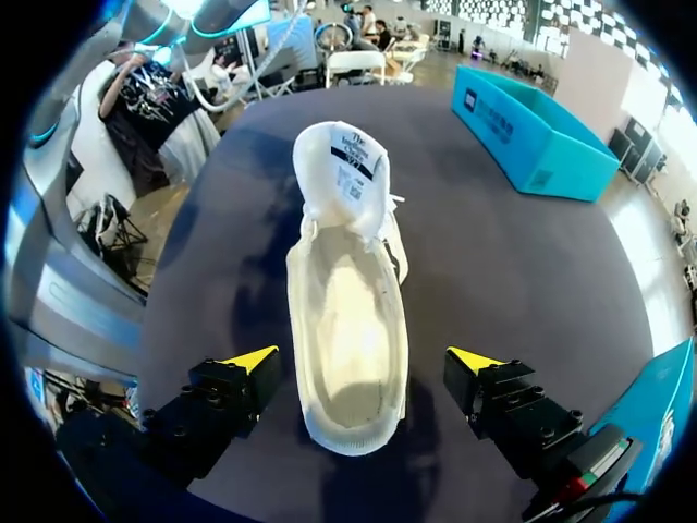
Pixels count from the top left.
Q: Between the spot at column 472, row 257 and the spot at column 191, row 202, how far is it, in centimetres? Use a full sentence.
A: Measured in 3D, the distance from the spot at column 191, row 202 to the spot at column 472, row 257 is 49.4 centimetres.
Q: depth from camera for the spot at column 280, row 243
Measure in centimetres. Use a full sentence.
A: The camera sees the spot at column 280, row 243 at a depth of 28.3 centimetres.
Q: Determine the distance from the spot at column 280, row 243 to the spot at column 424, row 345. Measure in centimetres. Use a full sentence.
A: The spot at column 424, row 345 lies at a distance from the spot at column 280, row 243 of about 21.3 centimetres.
